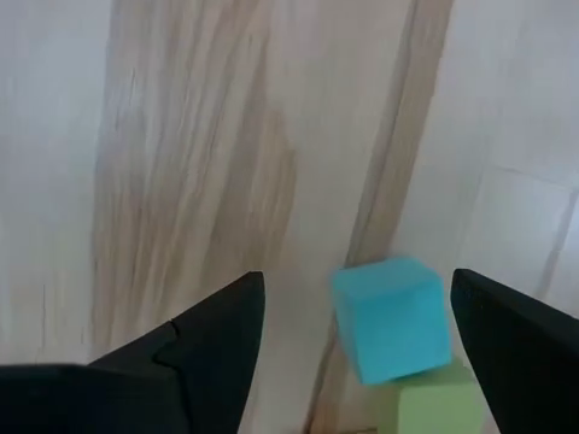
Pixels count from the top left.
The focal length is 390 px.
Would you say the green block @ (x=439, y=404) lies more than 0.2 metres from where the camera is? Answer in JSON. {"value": false}
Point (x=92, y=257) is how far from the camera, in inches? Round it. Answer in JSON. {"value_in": 5}
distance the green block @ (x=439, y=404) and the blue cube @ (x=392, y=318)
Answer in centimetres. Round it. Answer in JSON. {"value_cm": 3}
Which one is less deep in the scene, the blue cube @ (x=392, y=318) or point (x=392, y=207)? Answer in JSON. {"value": "blue cube @ (x=392, y=318)"}
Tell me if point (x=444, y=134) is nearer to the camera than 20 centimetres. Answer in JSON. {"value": true}
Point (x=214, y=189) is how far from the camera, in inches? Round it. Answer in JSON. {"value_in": 5}
